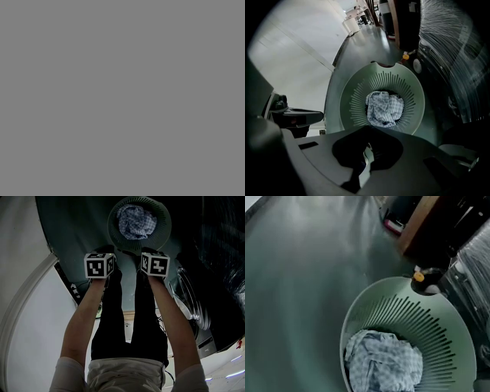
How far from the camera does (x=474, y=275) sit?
0.448m

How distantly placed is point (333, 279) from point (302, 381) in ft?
1.526

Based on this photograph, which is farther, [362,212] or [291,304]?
[362,212]

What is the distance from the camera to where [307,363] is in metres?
0.402

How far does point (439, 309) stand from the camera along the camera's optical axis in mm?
348

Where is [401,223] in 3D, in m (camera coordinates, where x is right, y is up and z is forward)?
(0.273, 0.618, 1.099)

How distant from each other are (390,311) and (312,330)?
304mm

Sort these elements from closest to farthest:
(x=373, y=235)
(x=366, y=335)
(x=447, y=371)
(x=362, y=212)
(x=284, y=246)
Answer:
(x=447, y=371), (x=366, y=335), (x=284, y=246), (x=373, y=235), (x=362, y=212)

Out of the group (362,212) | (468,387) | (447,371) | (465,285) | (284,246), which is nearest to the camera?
(468,387)

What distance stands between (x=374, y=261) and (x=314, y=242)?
390mm

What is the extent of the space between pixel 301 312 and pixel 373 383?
39.4 cm

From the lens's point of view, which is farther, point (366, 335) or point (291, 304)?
point (291, 304)

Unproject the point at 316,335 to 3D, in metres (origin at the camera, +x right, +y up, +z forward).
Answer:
(-0.196, -0.151, 0.472)

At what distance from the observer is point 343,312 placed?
560mm

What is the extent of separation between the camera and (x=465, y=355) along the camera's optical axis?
262 millimetres

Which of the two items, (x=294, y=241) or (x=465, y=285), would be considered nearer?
(x=465, y=285)

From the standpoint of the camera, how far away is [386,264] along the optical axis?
844 mm

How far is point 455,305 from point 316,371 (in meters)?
0.643

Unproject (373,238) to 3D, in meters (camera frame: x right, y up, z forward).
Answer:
(0.042, 0.424, 1.008)

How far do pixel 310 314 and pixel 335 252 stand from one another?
0.420m

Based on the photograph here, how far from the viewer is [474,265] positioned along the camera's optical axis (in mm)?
450

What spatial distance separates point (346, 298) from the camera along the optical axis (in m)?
0.607

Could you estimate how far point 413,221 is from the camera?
852 millimetres
